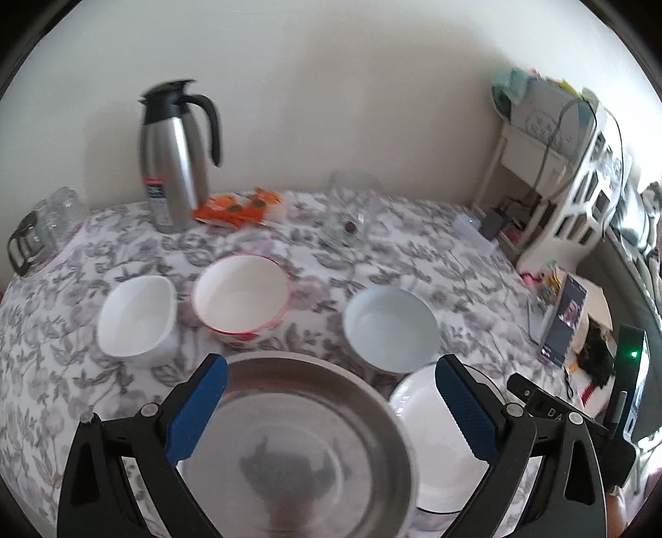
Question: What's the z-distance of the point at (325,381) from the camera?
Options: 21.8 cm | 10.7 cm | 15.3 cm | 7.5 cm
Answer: 21.8 cm

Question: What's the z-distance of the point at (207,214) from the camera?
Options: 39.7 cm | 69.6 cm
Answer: 39.7 cm

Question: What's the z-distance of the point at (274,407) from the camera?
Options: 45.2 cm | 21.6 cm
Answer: 21.6 cm

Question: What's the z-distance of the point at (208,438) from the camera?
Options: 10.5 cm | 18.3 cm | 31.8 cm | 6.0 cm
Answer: 18.3 cm

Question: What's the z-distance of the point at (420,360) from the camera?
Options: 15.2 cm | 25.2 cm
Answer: 25.2 cm

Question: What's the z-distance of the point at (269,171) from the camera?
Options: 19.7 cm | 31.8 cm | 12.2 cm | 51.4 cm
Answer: 51.4 cm

